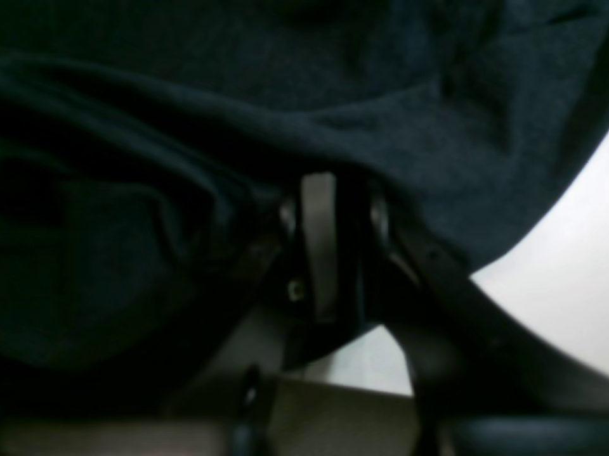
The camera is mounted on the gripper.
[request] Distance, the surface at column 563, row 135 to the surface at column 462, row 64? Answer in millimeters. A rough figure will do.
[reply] 44
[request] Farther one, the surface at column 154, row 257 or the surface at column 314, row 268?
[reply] surface at column 154, row 257
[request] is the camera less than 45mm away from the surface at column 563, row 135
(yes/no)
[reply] No.
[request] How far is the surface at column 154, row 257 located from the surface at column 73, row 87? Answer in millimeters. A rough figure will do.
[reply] 61
